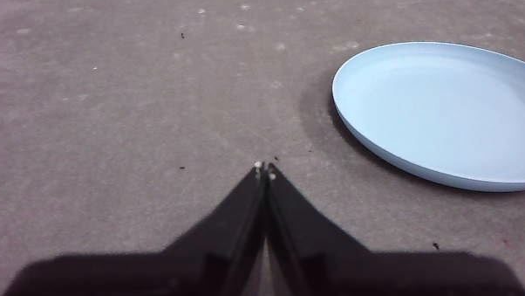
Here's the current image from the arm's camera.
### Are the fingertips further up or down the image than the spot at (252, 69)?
Down.

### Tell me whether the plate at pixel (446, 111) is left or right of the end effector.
Right.

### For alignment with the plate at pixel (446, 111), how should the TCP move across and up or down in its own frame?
Right by 6.3 inches; down by 2.5 inches.

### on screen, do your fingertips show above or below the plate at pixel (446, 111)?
Below.

